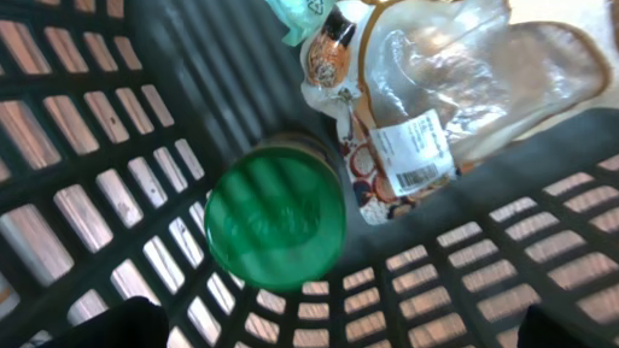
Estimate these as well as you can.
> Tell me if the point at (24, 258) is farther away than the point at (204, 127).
No
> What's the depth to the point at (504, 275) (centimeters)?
18.3 cm
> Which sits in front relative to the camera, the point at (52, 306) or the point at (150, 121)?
The point at (52, 306)
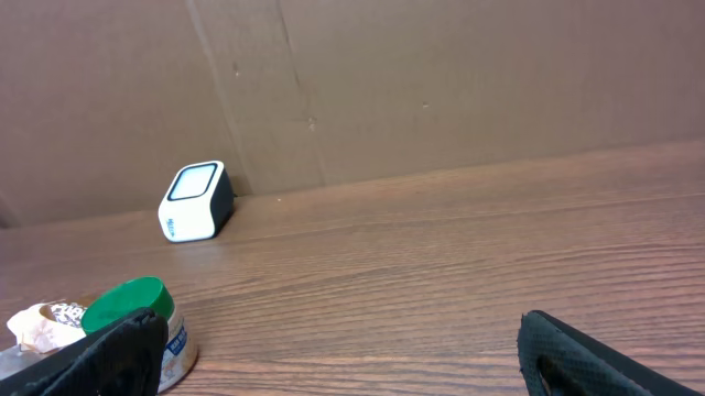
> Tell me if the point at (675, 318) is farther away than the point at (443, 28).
No
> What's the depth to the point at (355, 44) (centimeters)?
54.7 cm
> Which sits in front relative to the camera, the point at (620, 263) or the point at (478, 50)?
The point at (620, 263)
